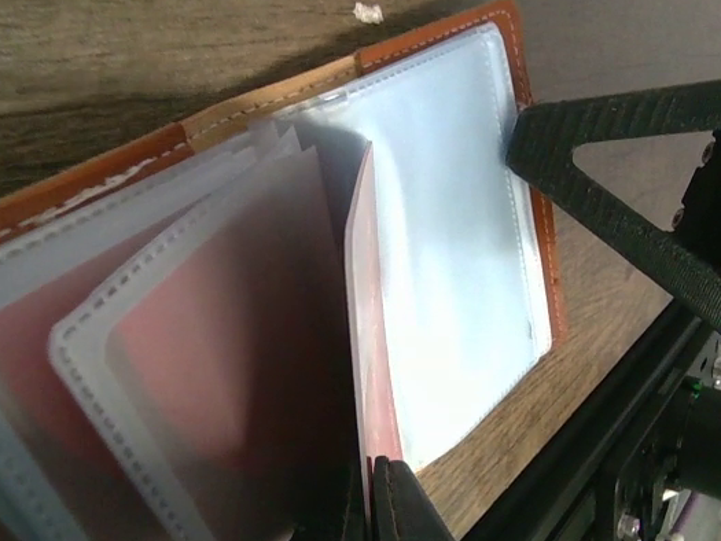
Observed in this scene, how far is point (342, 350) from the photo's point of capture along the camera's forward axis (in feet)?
0.346

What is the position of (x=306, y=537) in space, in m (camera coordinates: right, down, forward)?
(-0.006, 0.032, 0.063)

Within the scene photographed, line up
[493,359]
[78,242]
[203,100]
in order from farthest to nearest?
[493,359]
[203,100]
[78,242]

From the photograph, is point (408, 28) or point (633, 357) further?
point (633, 357)

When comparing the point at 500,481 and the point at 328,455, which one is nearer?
the point at 328,455

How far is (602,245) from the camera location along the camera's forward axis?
0.227 meters

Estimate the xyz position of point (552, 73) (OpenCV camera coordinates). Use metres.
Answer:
(0.063, -0.064, 0.177)

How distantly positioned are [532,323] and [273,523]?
0.101 metres

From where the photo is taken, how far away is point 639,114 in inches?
4.80

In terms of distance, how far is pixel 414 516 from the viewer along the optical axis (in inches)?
2.66

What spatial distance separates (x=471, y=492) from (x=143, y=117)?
0.149 m

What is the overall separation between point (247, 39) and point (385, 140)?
0.104ft

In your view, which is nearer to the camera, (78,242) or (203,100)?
(78,242)

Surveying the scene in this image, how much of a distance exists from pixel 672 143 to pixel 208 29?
26.3 centimetres

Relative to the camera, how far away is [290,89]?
99mm

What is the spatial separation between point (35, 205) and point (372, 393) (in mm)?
64

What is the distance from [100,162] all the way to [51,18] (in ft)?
0.065

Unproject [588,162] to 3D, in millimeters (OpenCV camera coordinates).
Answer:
(87, -41, 206)

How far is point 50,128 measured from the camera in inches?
2.97

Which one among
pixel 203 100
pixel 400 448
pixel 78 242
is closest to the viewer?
pixel 78 242

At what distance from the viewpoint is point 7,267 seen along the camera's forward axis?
0.066 meters

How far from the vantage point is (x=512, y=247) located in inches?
5.89

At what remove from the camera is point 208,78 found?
9.2 centimetres
